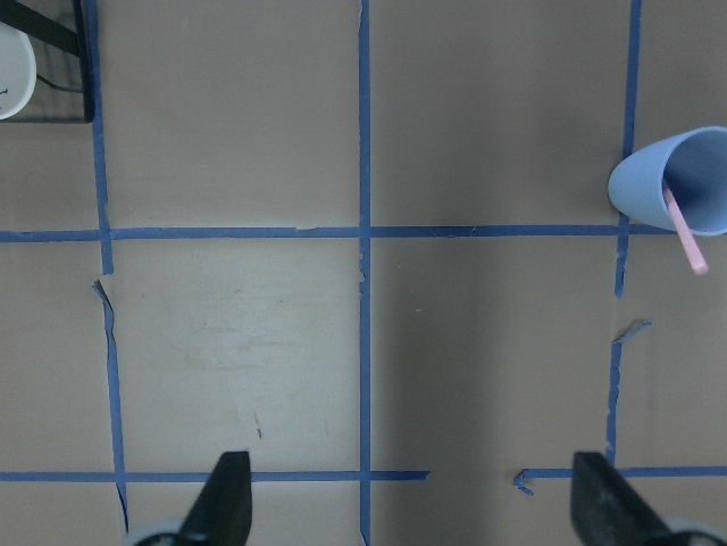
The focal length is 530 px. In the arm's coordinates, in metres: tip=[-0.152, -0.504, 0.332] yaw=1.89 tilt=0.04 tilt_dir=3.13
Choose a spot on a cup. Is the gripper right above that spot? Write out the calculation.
Cup: at (687, 159)
Spot straight below the gripper: (378, 309)
Gap right in the picture ≈ 0.259 m
Gap up in the picture ≈ 0.128 m
Picture right, in the arm's axes = (cos(yaw), sin(yaw)) = (cos(1.89), sin(1.89)) = (-0.314, 0.949)
Picture up, in the arm's axes = (-sin(yaw), cos(yaw)) = (-0.949, -0.314)
Move = gap right × picture right + gap up × picture up = 0.259 × (-0.314, 0.949) + 0.128 × (-0.949, -0.314) = (-0.203, 0.206) m
Target = tip + move = (-0.152, -0.504) + (-0.203, 0.206) = (-0.355, -0.298) m
Distance to move = √((-0.203)² + 0.206²) = 0.289 m
Lined up (within 0.02 m)? 0.289 ≥ 0.02, so no
